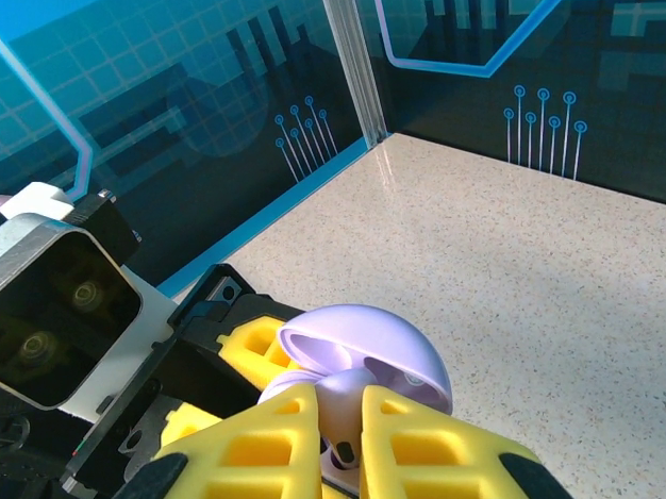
Question: whats closer to the camera the corner post near (354, 64) or the spot at pixel (379, 352)
Answer: The spot at pixel (379, 352).

Question: From the camera, how far is the spot at pixel (88, 317)?
Answer: 12.6 centimeters.

Question: The spot at pixel (379, 352) to the corner post near (354, 64), how far?
Answer: 81.4 centimeters.

